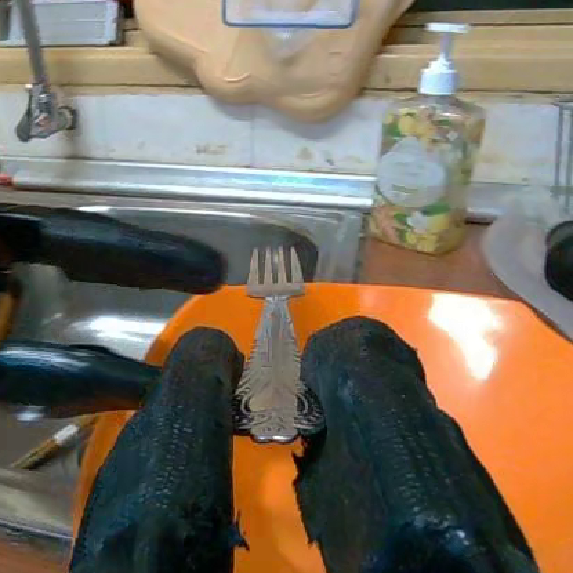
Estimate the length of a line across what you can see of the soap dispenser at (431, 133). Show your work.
Real size ≈ 17.6 cm
Edges: (410, 248), (453, 24)
Size in the image = √((453 − 410)² + (248 − 24)²) = 228 px
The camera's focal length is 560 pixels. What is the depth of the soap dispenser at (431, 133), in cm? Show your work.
Depth = focal length × real size ÷ size in the image = 560 × 17.6 ÷ 228 = 43.2 cm
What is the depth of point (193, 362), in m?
0.09
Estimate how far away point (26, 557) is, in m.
0.22
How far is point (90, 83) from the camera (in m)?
0.67
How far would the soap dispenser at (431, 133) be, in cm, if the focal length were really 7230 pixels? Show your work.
Depth = focal length × real size ÷ size in the image = 7230 × 17.6 ÷ 228 = 558.1 cm
